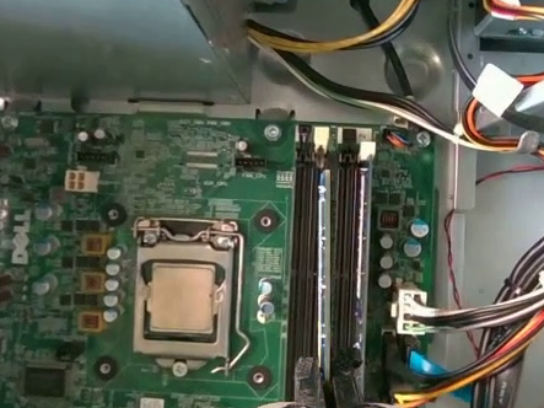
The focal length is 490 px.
By my estimate, the CPU near column 184, row 298 is 23.6 cm from the camera.
The distance from the camera to the motherboard near column 53, row 205 is 24.6 cm.
The segment joining the spot at pixel column 11, row 240 and the spot at pixel column 287, row 216 has a length of 13.9 cm.
Relative to the camera, the spot at pixel column 270, row 299 sits at a depth of 23.7 cm.
The camera's distance to the spot at pixel column 521, row 70 comes out to 23.3 cm.
A string stretched from the spot at pixel column 321, row 46 to the CPU near column 184, row 298 would measure 13.2 cm.
In camera coordinates, the spot at pixel column 135, row 325 has a depth of 23.7 cm.
By my estimate, the spot at pixel column 321, row 46 is 20.5 cm from the camera.
